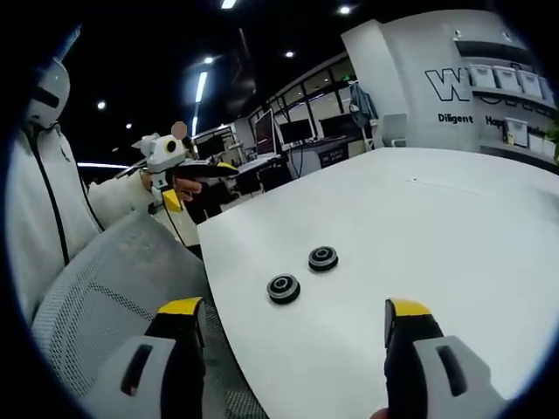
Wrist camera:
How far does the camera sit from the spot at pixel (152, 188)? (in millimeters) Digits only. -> 263
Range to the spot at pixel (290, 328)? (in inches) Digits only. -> 7.3
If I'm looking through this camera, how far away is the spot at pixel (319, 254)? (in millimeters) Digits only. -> 269
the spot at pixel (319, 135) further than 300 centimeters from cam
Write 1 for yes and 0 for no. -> 1
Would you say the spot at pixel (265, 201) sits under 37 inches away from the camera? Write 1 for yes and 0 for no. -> 1
